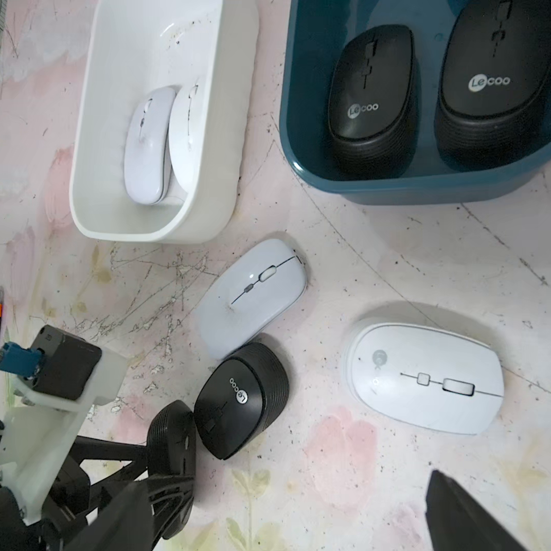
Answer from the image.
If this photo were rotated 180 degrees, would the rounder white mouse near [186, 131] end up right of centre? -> yes
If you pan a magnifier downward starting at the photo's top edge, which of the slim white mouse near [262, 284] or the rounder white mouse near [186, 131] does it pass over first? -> the rounder white mouse
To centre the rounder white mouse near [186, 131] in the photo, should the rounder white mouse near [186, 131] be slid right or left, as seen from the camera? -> right
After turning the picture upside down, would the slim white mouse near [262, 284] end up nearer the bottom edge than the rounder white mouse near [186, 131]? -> no
